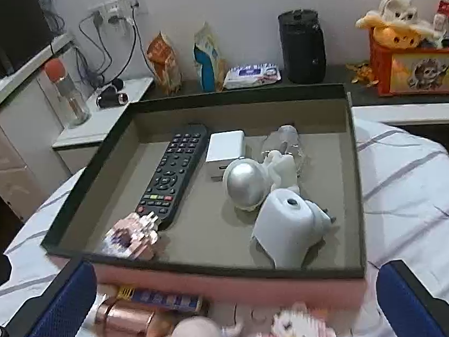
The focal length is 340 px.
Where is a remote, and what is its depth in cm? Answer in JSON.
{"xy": [175, 169], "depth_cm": 37.1}
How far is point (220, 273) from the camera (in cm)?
22.7
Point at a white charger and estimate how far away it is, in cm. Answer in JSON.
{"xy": [227, 145], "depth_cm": 36.9}
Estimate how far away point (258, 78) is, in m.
1.11
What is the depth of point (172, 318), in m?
0.24
